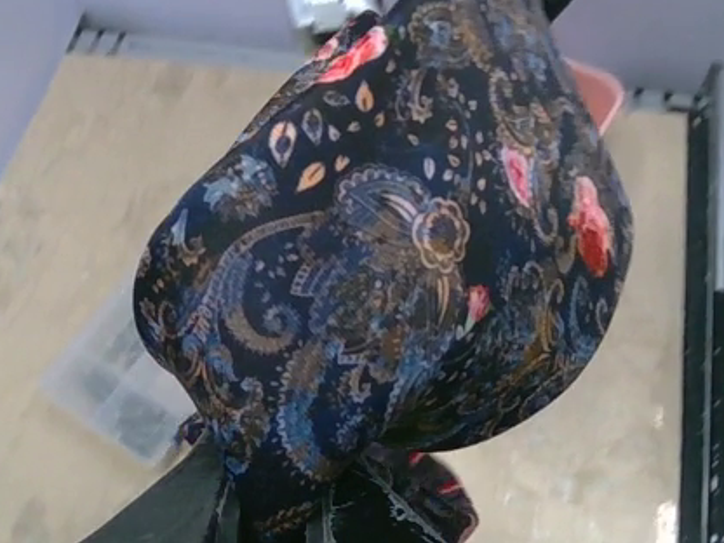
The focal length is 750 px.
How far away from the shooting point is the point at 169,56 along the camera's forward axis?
0.88 m

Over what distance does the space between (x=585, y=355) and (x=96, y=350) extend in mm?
617

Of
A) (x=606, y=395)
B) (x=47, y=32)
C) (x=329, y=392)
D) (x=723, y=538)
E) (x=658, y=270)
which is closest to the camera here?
(x=329, y=392)

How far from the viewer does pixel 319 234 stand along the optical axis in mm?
92

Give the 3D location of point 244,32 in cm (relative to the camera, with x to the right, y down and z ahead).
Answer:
(-14.2, -28.7, 89.9)

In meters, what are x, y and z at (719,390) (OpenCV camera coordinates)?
(0.294, 0.099, 0.630)

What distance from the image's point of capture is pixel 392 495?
9.3cm

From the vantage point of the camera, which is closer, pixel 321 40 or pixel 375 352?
pixel 375 352

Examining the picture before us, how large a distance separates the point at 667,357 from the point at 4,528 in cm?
58.2

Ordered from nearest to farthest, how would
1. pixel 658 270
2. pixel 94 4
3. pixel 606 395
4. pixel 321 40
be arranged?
pixel 321 40
pixel 606 395
pixel 658 270
pixel 94 4

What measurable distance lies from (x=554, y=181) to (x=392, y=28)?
0.128 ft

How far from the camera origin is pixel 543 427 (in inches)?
24.87

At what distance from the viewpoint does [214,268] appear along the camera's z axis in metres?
0.09

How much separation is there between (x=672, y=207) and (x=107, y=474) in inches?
22.56

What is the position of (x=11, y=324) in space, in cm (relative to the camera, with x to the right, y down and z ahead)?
(-33.9, 5.1, 70.8)

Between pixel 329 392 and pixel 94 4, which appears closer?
pixel 329 392

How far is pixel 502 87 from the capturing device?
0.11 m

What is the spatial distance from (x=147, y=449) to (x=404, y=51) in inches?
23.02

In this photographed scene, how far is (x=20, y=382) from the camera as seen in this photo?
2.219 feet

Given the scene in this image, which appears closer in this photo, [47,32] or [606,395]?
[606,395]

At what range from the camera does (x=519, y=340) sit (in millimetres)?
113

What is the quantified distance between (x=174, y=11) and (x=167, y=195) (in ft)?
0.88

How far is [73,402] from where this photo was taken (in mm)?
654
